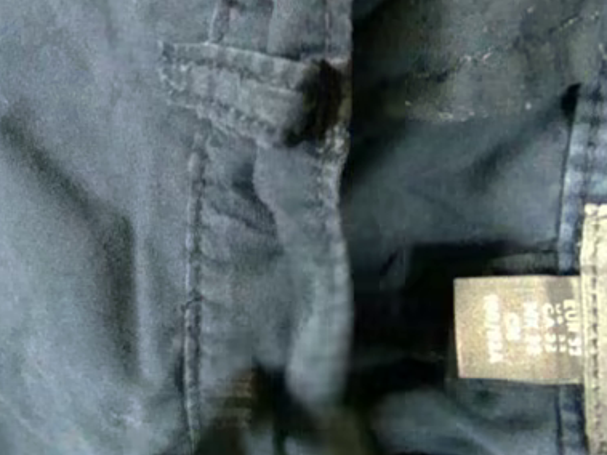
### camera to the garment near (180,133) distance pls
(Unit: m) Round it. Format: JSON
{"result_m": 0.12}

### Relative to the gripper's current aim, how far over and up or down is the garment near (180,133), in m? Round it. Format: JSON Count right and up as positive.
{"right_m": -0.03, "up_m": 0.04}

